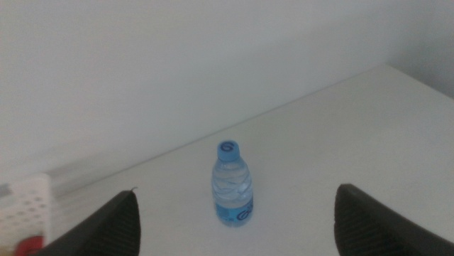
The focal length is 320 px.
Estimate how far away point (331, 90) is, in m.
0.792
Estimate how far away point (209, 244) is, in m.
0.522
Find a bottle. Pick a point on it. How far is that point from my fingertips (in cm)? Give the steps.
Where the fingertips would meet: pixel (240, 207), depth ≈ 11.9 cm
Bottle: pixel (230, 177), depth ≈ 46.3 cm
Forward = object depth − fingertip depth = 46.3 − 11.9 = 34.4 cm
Right of the fingertips ≈ -0.3 cm
Down from the fingertips ≈ 4.0 cm
Straight-line distance = √(forward² + right² + down²) = √(34.4² + (-0.3)² + 4.0²) = 34.6 cm
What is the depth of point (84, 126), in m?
0.561
